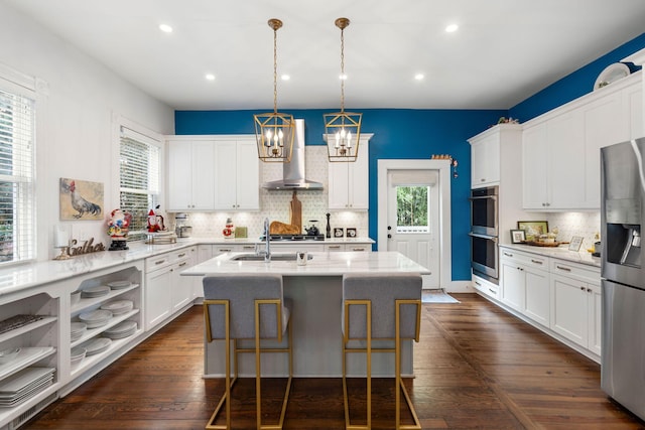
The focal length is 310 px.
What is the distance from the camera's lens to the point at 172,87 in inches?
162

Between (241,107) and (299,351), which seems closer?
(299,351)

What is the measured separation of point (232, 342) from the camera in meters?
2.46

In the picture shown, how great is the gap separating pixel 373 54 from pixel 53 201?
136 inches

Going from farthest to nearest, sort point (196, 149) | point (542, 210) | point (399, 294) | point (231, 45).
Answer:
1. point (196, 149)
2. point (542, 210)
3. point (231, 45)
4. point (399, 294)

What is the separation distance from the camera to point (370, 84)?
4027 millimetres

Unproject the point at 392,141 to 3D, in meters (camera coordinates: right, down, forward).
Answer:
(1.15, -1.21, 5.02)

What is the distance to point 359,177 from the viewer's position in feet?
15.6

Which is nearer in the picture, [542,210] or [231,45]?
[231,45]

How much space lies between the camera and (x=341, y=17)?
8.61ft

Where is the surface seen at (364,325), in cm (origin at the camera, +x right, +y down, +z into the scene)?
(26, 70, 193)

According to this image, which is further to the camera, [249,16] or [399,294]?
[249,16]

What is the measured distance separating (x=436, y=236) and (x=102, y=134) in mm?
4884

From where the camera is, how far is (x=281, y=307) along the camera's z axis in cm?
196

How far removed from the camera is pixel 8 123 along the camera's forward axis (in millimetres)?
2506

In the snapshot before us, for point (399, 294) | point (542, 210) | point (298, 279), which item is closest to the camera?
point (399, 294)

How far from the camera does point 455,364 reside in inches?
108

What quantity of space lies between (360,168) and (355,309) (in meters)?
3.13

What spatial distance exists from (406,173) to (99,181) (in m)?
4.27

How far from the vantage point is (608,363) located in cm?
219

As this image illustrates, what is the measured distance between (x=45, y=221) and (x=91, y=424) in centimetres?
180

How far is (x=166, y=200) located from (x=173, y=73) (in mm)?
1956

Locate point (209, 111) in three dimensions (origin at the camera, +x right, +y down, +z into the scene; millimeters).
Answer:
(-1882, -1723, 5078)
